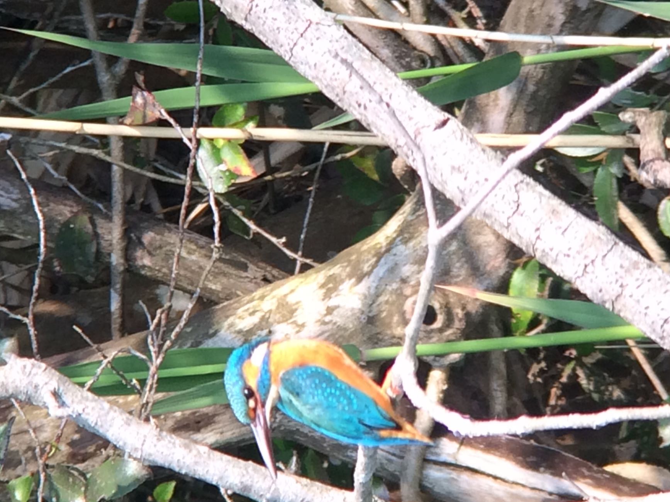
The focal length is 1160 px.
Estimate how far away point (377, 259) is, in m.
0.73
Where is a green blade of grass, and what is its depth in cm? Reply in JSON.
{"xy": [188, 99], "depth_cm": 65.6}
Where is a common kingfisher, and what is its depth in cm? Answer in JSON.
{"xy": [311, 394], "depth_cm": 54.9}
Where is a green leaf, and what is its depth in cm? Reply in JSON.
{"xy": [189, 58], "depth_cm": 64.9}
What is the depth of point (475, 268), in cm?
74.1
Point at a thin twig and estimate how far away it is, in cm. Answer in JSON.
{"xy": [332, 139], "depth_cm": 69.5}
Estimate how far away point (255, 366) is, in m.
0.58
